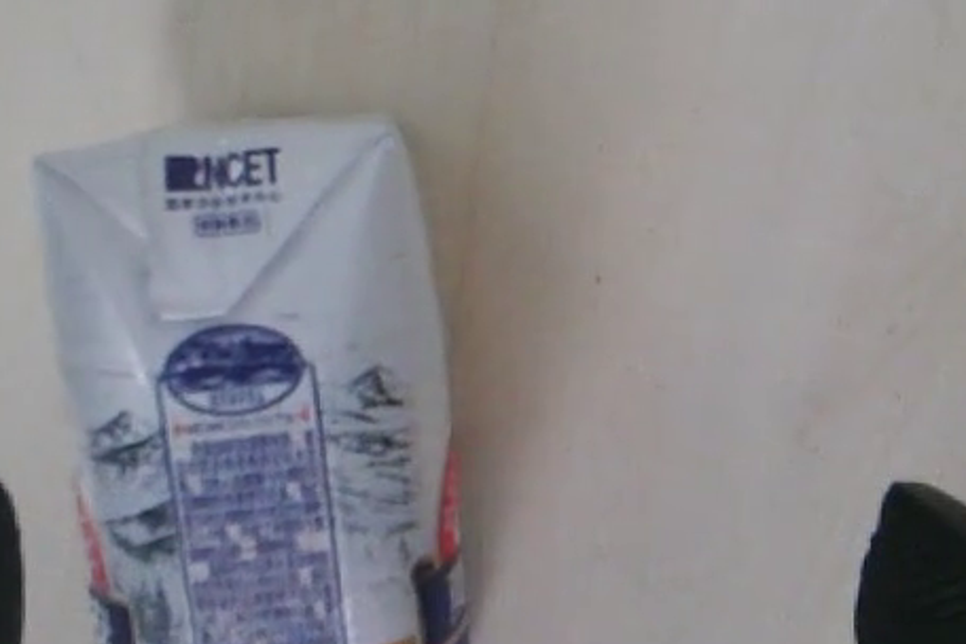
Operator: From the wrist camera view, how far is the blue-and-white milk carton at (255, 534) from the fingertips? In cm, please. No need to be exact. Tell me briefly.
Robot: About 2 centimeters.
